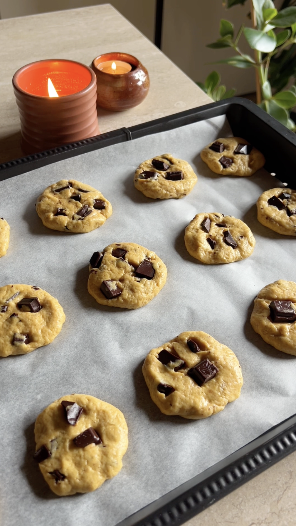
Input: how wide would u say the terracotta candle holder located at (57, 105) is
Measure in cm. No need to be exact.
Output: Probably around 9 centimeters.
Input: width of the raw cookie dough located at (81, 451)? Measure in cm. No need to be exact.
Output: About 8 centimeters, judging by the image.
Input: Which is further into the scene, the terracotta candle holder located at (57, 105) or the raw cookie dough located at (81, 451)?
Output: That's the terracotta candle holder.
